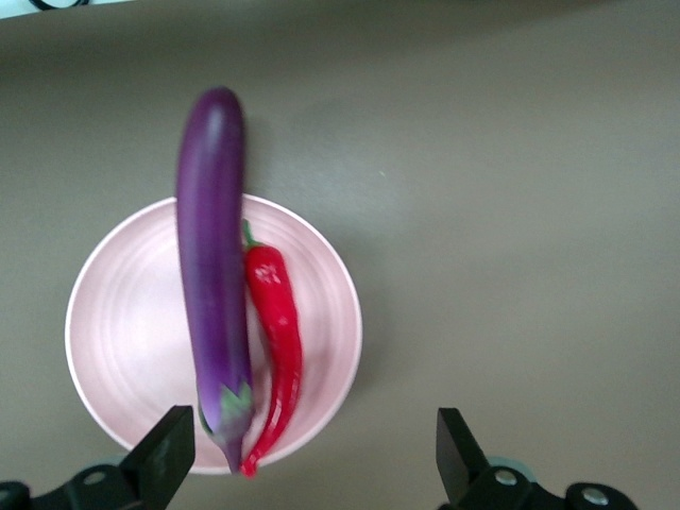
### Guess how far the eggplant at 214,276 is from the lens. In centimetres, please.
25.9 cm

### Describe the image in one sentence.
A purple eggplant and a red chili lie on a round pink plate on a plain grayish surface, with two black gripper fingers at the bottom edge.

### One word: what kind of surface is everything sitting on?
Table

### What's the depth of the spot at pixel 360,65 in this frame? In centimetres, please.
31.0 cm

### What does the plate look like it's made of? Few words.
Ceramic or hard plastic

